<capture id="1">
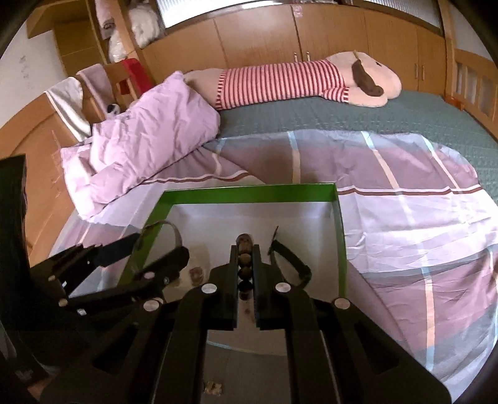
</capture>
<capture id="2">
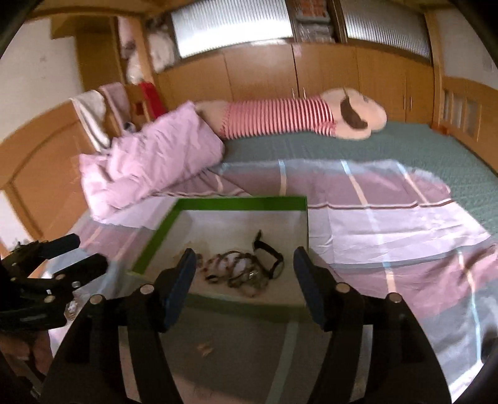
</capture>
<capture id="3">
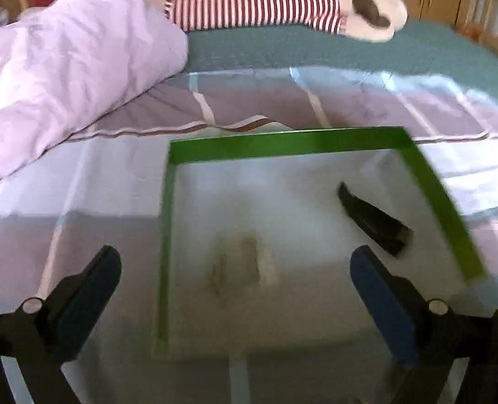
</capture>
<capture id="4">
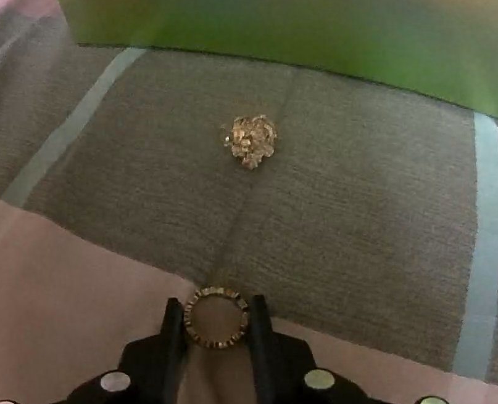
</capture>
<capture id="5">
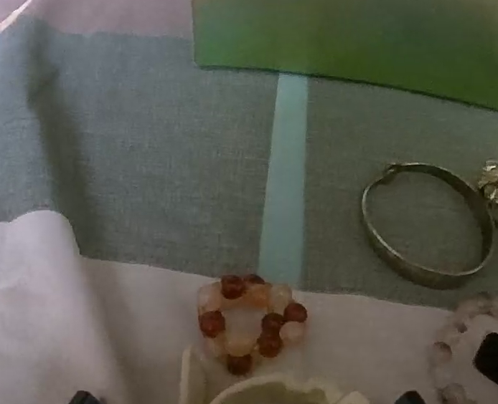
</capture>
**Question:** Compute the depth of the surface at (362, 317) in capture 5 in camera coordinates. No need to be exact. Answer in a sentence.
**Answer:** The camera is 0.14 metres from the surface at (362, 317) in capture 5.

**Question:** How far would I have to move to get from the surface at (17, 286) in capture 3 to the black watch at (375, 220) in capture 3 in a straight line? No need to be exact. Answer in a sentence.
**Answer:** My estimate is 0.40 metres.

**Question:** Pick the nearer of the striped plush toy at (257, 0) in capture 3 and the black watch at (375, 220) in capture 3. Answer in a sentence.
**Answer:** The black watch sits closer.

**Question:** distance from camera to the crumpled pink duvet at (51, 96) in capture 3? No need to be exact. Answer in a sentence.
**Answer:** Its depth is about 0.32 metres.

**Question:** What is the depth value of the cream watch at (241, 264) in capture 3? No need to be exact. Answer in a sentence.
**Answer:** I'd say 0.27 metres.

